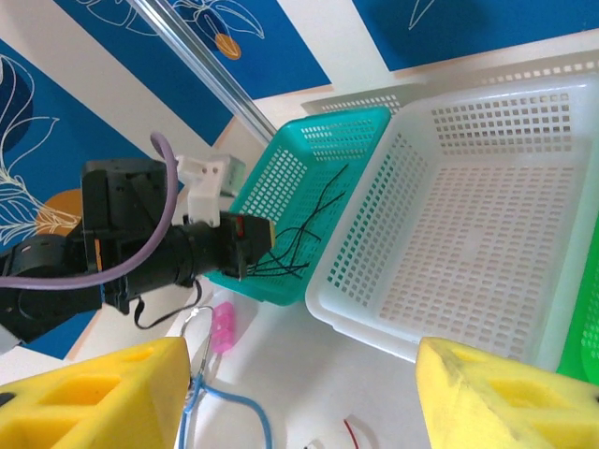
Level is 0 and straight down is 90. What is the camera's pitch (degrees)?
Around 38 deg

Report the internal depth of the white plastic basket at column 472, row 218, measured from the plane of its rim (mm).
Around 99 millimetres

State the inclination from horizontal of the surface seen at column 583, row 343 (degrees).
Around 79 deg

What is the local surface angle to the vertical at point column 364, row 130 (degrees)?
Around 10 deg

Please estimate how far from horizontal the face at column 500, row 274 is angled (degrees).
Around 1 deg

